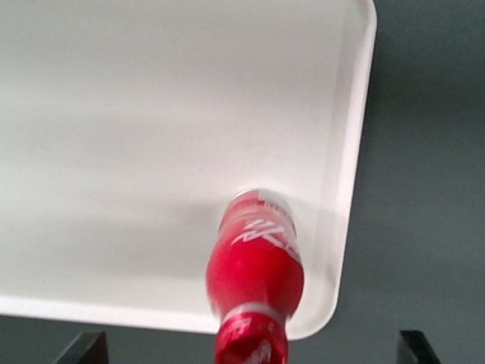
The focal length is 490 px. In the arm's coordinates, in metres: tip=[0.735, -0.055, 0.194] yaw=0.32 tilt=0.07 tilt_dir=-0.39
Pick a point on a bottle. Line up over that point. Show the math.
Bottle: pixel (253, 290)
Where the gripper would land: (248, 305)
Gap right in the picture ≈ 0.002 m
Gap up in the picture ≈ -0.001 m
Picture right, in the arm's axes = (cos(yaw), sin(yaw)) = (cos(0.32), sin(0.32)) = (0.949, 0.315)
Picture up, in the arm's axes = (-sin(yaw), cos(yaw)) = (-0.315, 0.949)
Move = gap right * picture right + gap up * picture up = 0.002 * (0.949, 0.315) + (-0.001) * (-0.315, 0.949) = (0.002, 0.000) m
Target = tip + move = (0.735, -0.055) + (0.002, 0.000) = (0.737, -0.055) m
Length of the move = sqrt(0.002^2 + 0.000^2) = 0.002 m
Lined up before the move (within 0.02 m)? 0.002 < 0.02, so yes
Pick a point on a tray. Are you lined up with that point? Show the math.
Tray: pixel (57, 120)
Where the gripper would land: (248, 305)
Gap right in the picture ≈ -0.127 m
Gap up in the picture ≈ 0.059 m
Picture right, in the arm's axes = (cos(yaw), sin(yaw)) = (cos(0.32), sin(0.32)) = (0.949, 0.315)
Picture up, in the arm's axes = (-sin(yaw), cos(yaw)) = (-0.315, 0.949)
Move = gap right * picture right + gap up * picture up = -0.127 * (0.949, 0.315) + 0.059 * (-0.315, 0.949) = (-0.139, 0.016) m
Target = tip + move = (0.735, -0.055) + (-0.139, 0.016) = (0.596, -0.039) m
Length of the move = sqrt((-0.139)^2 + 0.016^2) = 0.140 m
Lined up (within 0.02 m)? 0.140 >= 0.02, so no
